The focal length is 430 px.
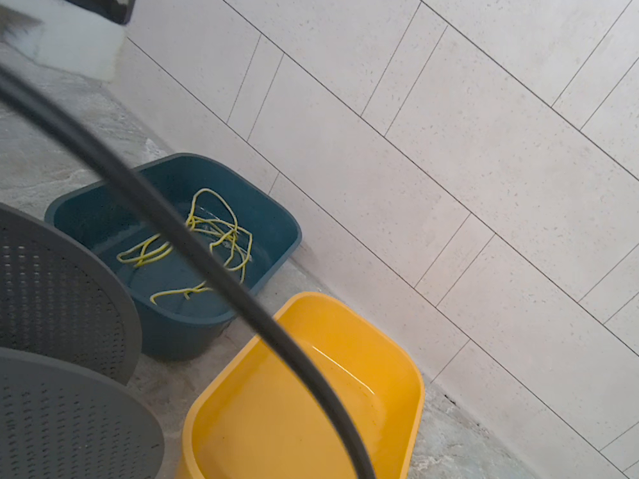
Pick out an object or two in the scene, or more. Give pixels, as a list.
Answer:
- yellow-green cord [229, 223]

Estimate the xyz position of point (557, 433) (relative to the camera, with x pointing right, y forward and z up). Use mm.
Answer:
(313, 504, -238)

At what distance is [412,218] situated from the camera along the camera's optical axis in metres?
0.543

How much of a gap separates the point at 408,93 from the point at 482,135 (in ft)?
0.323

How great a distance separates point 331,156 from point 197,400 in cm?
35.9

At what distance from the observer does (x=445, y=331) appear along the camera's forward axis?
55.3cm

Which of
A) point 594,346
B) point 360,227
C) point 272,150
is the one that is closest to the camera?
point 594,346

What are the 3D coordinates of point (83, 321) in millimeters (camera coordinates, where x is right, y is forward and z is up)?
(-104, 211, -36)

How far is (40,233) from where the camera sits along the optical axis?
18.9cm

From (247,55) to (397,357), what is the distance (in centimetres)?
41.0

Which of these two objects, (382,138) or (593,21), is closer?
(593,21)

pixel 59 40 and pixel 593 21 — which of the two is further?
pixel 593 21

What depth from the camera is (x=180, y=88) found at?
67.2 cm

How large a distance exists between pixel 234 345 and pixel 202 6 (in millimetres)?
421

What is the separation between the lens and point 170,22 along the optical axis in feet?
2.151

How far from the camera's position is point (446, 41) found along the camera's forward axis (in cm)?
48.1

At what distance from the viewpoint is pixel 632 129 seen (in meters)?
0.406

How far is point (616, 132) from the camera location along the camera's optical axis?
1.354ft
